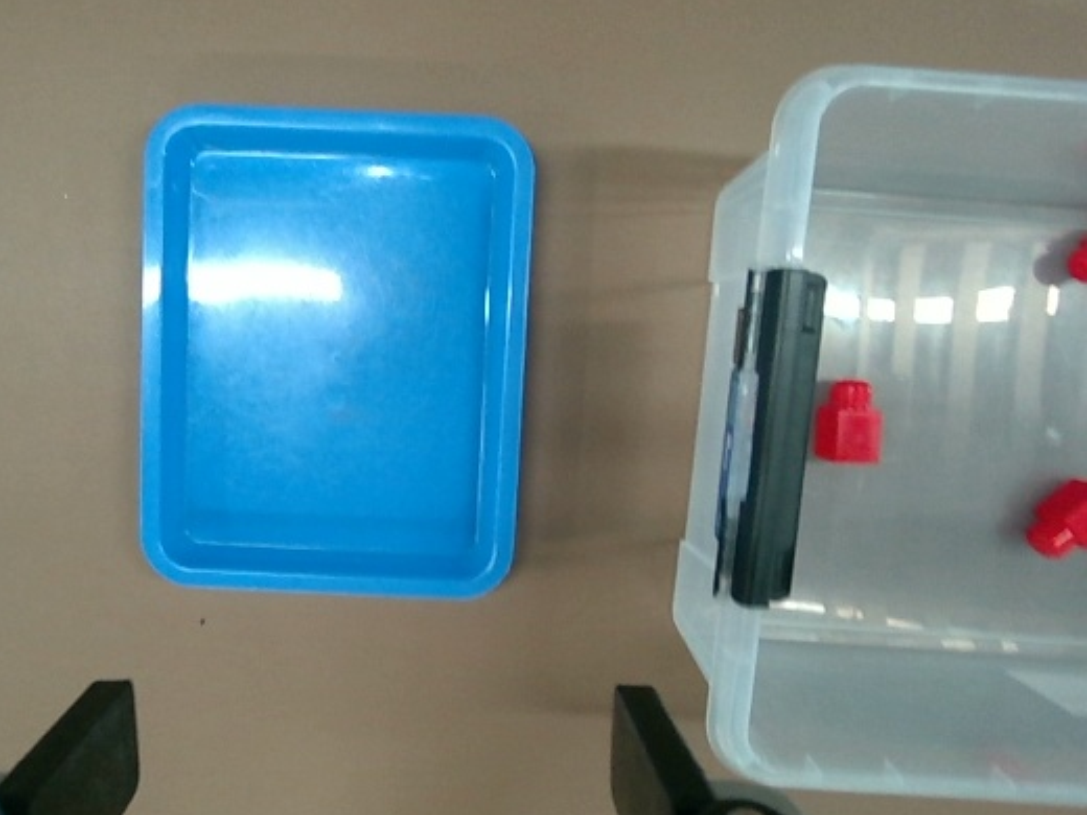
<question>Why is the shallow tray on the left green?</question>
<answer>The shallow tray on the left is actually blue, not green.</answer>
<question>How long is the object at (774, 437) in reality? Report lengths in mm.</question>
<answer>177 mm</answer>
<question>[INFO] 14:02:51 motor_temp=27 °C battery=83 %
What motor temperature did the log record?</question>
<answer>The log recorded a motor temperature of 27 °C.</answer>
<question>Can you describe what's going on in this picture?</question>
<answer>A shallow, empty blue tray lies on a plain brownish surface, beside a clear plastic bin that holds a few red pieces. The bin has a dark handle or latch on its near side, and two dark gripper fingers poke in along the bottom edge.</answer>
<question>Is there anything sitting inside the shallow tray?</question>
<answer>No, it's empty.</answer>
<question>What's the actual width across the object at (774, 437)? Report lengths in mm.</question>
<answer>43 mm</answer>
